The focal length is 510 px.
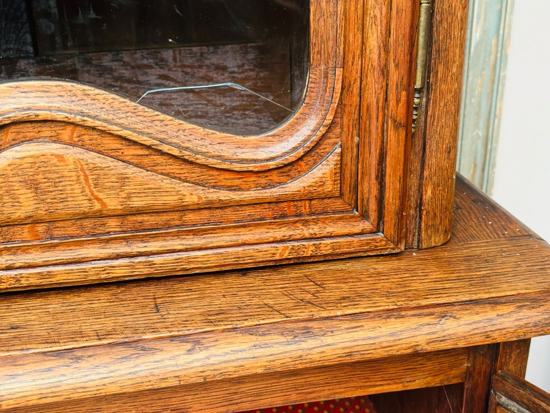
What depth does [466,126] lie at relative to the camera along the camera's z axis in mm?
944

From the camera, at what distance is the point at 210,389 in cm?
48

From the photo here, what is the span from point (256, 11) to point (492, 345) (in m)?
0.40

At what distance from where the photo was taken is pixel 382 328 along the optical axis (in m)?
0.45

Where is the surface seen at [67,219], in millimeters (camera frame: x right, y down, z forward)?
(-196, 12, 480)

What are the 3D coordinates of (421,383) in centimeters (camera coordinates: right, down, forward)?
(15, 18, 52)

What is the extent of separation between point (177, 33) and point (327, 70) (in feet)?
0.48

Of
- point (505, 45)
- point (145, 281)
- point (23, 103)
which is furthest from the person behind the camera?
point (505, 45)

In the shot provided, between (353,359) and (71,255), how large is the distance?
28cm

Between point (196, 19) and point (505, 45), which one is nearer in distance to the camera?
point (196, 19)

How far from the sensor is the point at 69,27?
460 mm

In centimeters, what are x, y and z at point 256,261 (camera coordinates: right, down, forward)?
(-2, 6, 52)

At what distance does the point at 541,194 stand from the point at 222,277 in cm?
64

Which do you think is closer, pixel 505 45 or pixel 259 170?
pixel 259 170

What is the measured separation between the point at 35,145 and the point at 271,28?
0.24m

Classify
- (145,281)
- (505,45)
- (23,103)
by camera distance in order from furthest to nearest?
(505,45)
(145,281)
(23,103)

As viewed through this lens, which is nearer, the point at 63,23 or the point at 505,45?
the point at 63,23

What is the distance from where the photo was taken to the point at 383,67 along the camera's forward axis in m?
0.48

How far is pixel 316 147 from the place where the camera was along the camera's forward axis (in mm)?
503

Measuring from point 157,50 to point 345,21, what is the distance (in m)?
0.18

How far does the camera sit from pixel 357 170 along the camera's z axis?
0.52 meters

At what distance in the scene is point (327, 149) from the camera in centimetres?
51

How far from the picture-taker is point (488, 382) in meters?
0.53
